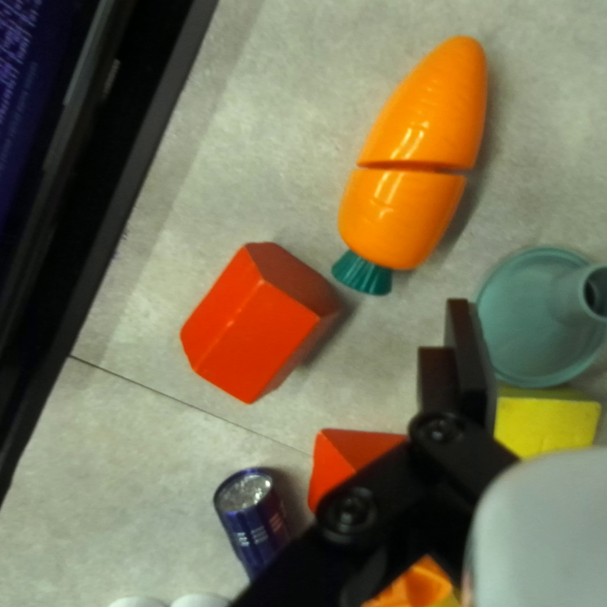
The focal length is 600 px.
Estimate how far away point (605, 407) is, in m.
0.253
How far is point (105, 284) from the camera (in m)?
0.215
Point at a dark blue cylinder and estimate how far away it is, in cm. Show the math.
Pixel: (248, 502)
Endpoints: (227, 533), (283, 508)
Apparent size = √((283 − 227)² + (533 − 508)²) = 61 px
Real size ≈ 2.3 cm
Depth = focal length × real size ÷ apparent size = 600 × 2.3 ÷ 61 = 22.6 cm
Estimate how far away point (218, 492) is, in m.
0.244
